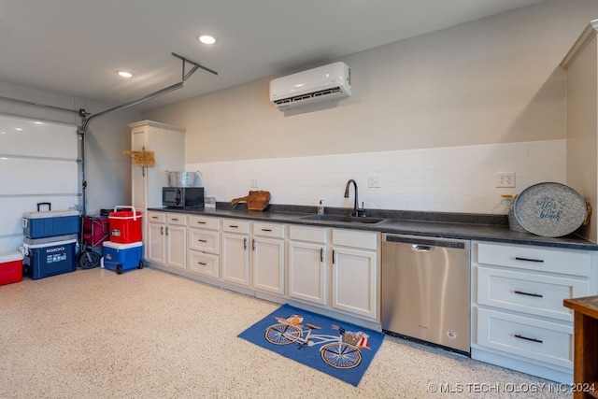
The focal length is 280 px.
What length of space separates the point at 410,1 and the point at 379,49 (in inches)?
25.2

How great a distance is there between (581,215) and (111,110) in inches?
205

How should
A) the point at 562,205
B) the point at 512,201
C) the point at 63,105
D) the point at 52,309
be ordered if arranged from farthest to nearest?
1. the point at 63,105
2. the point at 52,309
3. the point at 512,201
4. the point at 562,205

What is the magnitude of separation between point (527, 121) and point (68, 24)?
155 inches

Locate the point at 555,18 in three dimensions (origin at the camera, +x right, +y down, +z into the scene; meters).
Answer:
(1.93, -1.36, 2.07)

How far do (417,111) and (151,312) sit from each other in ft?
10.2

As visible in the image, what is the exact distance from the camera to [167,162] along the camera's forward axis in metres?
4.21

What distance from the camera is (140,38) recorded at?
2656mm

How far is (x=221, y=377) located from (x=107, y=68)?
3637mm

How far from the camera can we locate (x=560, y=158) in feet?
6.79

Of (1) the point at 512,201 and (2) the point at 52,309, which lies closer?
(1) the point at 512,201

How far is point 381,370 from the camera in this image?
179 centimetres

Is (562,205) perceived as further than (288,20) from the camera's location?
No

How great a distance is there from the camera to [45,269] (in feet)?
11.5

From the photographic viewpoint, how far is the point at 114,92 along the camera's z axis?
420 cm

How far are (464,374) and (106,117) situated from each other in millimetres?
5782

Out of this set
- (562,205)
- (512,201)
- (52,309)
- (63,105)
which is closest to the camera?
(562,205)

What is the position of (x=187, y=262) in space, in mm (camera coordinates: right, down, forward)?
(-1409, 790, 3473)

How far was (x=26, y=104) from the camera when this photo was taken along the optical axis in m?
3.84

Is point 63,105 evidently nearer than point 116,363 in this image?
No

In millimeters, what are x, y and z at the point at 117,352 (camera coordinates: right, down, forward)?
(-1290, 1088, 1954)

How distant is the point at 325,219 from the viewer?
9.88ft

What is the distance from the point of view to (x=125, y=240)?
380cm
